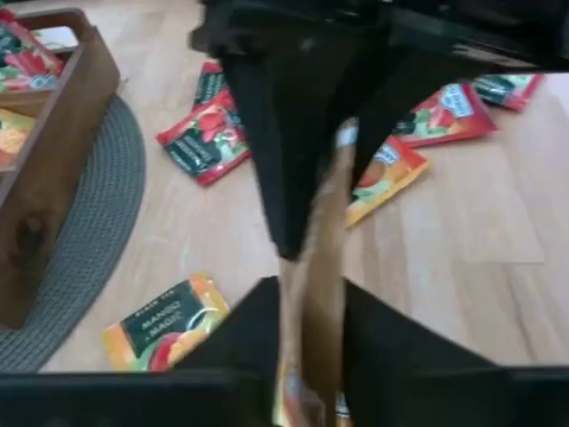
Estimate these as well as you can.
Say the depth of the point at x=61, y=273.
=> Maybe 23 cm.
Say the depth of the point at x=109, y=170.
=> Maybe 28 cm.
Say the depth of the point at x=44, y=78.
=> Maybe 27 cm.
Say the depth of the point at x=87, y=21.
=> Maybe 28 cm.
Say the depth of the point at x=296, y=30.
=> Maybe 9 cm.
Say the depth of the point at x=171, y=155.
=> Maybe 28 cm.
